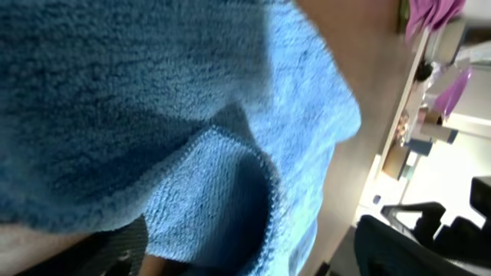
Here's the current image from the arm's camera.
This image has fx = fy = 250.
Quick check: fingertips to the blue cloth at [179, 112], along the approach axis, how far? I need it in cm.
approximately 2.1 centimetres
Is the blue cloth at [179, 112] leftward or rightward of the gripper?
left
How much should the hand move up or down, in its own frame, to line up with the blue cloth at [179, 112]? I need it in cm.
up 3.9 centimetres
